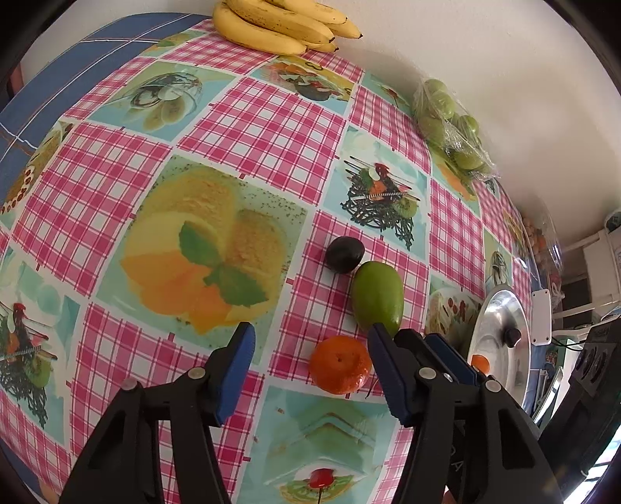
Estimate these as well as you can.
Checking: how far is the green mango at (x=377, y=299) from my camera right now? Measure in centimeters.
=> 14.1
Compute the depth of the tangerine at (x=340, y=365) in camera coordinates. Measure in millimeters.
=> 124
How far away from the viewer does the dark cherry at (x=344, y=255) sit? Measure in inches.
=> 6.1
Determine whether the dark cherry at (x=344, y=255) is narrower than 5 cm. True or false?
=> true
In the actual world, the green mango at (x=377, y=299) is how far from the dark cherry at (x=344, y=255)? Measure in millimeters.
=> 36
